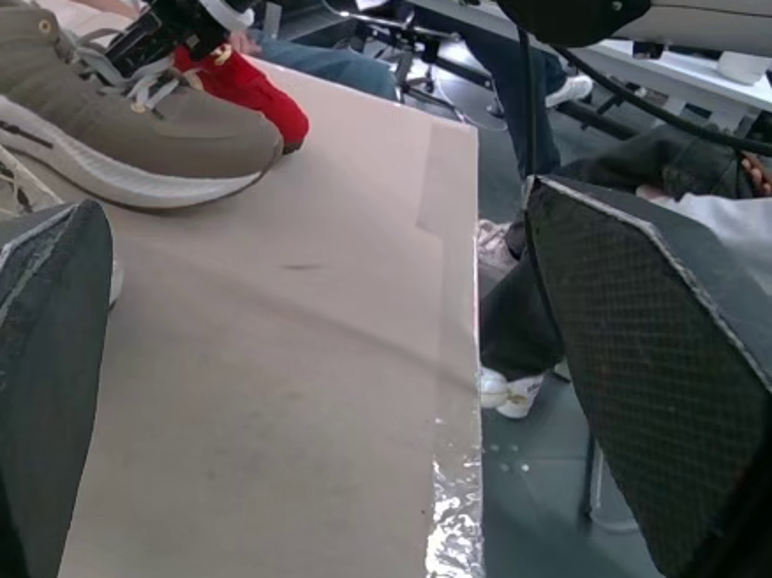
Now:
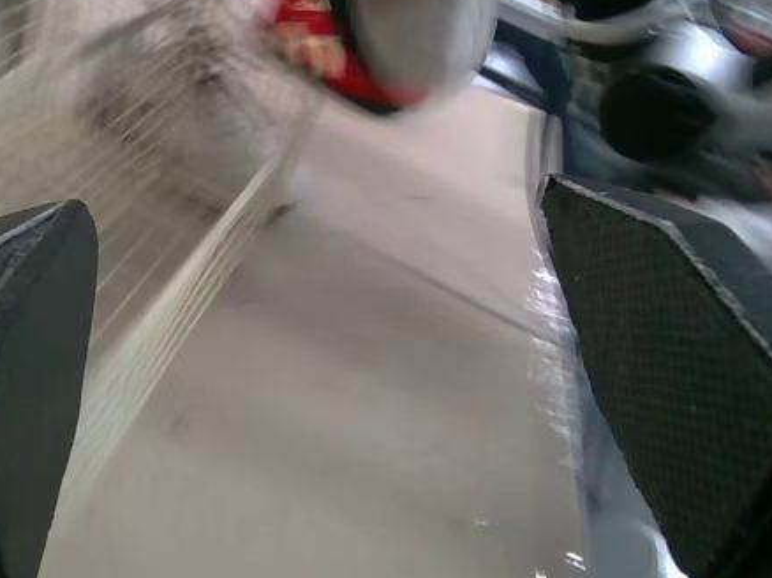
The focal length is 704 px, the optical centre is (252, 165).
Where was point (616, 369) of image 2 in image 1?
on the gripper
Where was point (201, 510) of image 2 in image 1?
out of view
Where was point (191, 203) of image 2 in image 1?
out of view
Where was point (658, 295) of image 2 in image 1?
on the gripper
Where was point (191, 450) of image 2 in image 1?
out of view
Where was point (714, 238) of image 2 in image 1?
on the gripper
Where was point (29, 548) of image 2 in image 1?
on the gripper
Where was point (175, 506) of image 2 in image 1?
out of view
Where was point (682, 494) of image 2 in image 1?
on the gripper
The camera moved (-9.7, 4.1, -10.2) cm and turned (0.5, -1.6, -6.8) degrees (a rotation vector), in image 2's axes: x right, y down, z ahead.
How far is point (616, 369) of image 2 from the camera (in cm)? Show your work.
Match in image 1: it moves with the camera, so can't triangulate
Estimated depth ≈ 8.2 cm
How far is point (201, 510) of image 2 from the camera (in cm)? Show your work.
Match in image 1: out of view, so can't triangulate
Estimated depth ≈ 25.3 cm
